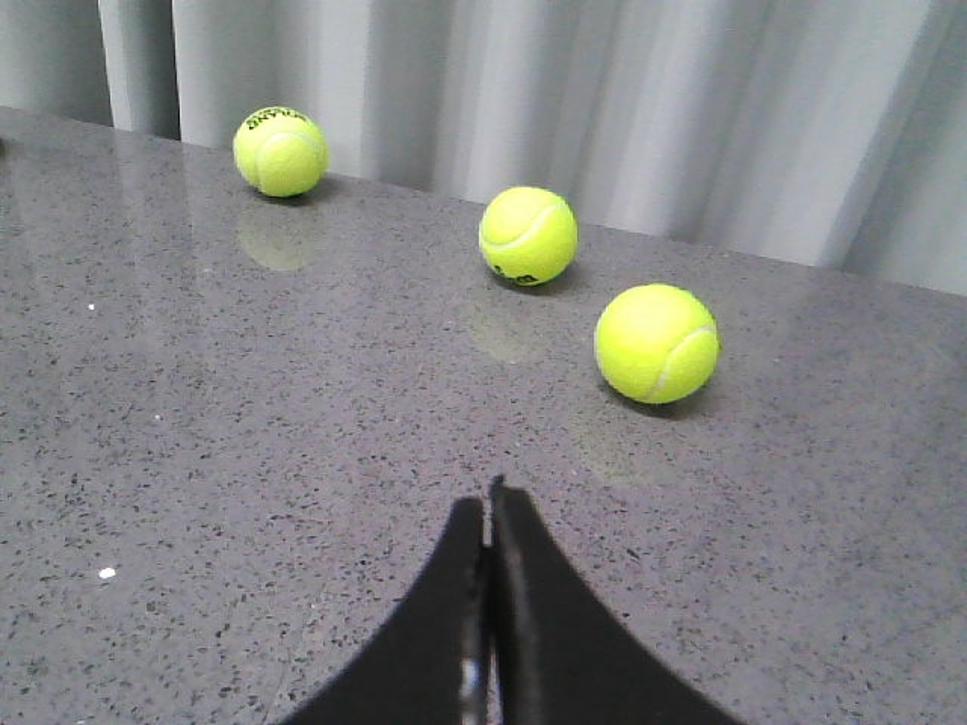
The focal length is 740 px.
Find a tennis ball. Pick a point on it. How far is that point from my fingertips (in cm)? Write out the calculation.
Where the fingertips would meet: at (497, 549), depth ≈ 11.7 cm
Tennis ball: at (280, 150), depth ≈ 54.4 cm
Ahead = object depth - fingertip depth = 54.4 - 11.7 = 42.7 cm
Right of the fingertips ≈ -14.8 cm
Down from the fingertips ≈ -17.4 cm
Straight-line distance = sqrt(ahead^2 + right^2 + down^2) = sqrt(42.7^2 + (-14.8)^2 + (-17.4)^2) = 48.4 cm
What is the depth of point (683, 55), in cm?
56.2
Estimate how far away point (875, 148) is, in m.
0.582
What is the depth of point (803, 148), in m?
0.599
